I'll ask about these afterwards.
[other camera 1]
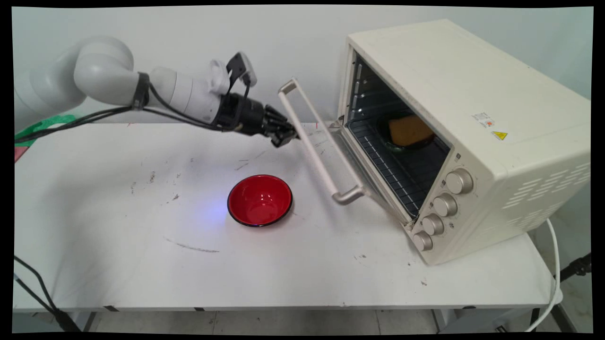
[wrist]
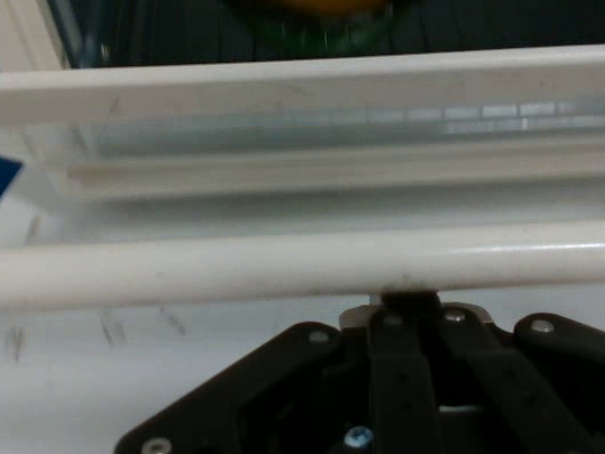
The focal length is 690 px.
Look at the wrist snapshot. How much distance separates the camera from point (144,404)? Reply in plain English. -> Looking through the camera, point (144,404) is about 0.367 meters away.
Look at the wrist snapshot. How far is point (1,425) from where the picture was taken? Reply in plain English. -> From where the picture was taken, point (1,425) is about 0.361 meters away.
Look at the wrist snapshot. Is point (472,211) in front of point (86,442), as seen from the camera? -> no
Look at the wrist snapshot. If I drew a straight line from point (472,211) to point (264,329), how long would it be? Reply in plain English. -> Point (472,211) and point (264,329) sit about 0.157 meters from each other.
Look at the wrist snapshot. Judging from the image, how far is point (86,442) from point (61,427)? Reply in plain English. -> In the real scene, point (86,442) and point (61,427) are separated by 0.017 meters, point to point.
